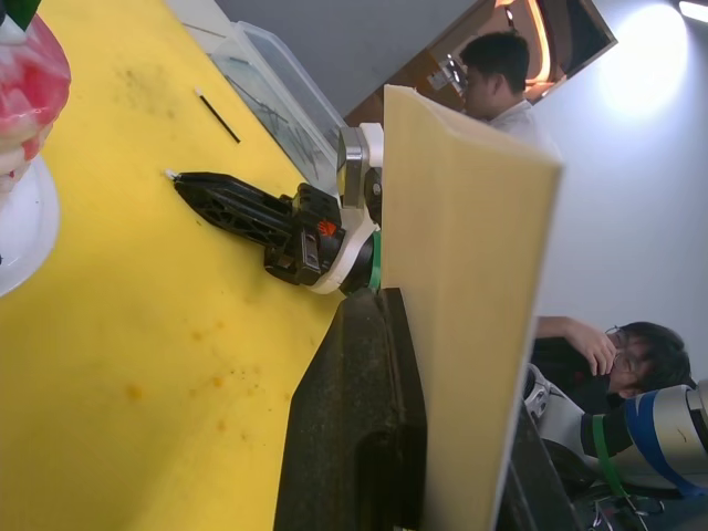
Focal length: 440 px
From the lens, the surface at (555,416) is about 0.34 m away.
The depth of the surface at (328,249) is 0.29 m.
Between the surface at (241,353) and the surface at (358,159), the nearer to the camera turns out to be the surface at (241,353).
